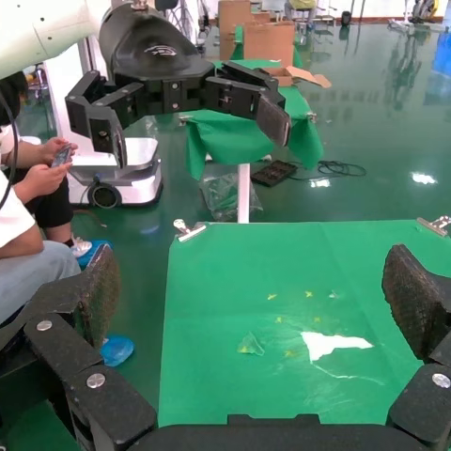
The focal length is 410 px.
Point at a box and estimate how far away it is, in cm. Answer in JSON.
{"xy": [268, 38], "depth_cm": 266.0}
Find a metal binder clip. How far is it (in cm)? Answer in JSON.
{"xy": [437, 225], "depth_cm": 90.1}
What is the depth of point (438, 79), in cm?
396.3
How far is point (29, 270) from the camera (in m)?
1.043
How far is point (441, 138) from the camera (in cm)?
285.1
